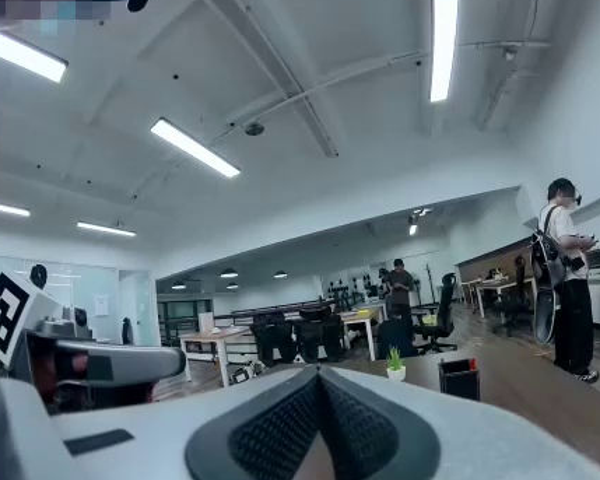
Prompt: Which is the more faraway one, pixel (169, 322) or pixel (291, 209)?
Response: pixel (169, 322)

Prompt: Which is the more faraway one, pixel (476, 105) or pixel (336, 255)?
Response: pixel (336, 255)

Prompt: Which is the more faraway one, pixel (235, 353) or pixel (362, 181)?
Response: pixel (235, 353)

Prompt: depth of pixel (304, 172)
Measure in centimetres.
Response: 367

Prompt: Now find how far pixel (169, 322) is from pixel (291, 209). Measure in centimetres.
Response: 439

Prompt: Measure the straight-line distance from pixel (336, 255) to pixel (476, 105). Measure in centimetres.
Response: 399

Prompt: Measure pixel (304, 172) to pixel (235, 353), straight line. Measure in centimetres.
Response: 373

